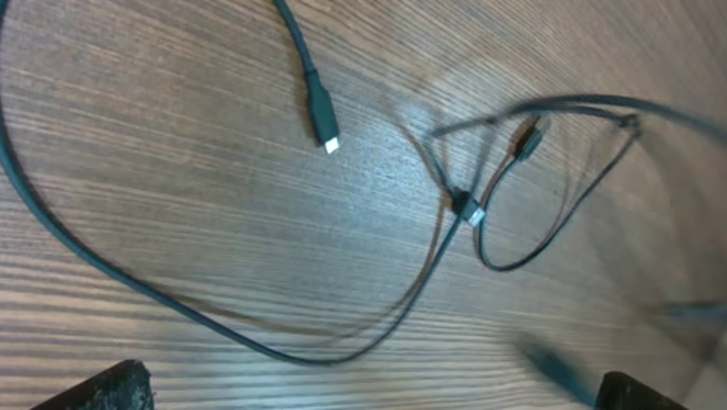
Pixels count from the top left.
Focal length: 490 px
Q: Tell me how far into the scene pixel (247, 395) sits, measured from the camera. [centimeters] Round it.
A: 28 cm
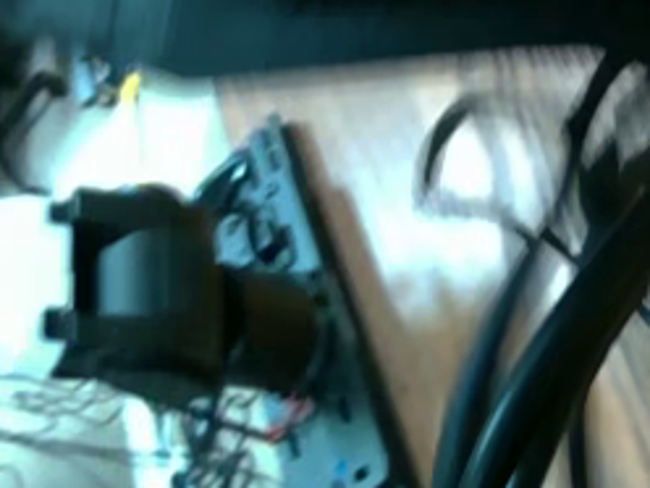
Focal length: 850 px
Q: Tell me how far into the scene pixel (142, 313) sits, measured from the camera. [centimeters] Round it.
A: 36 cm
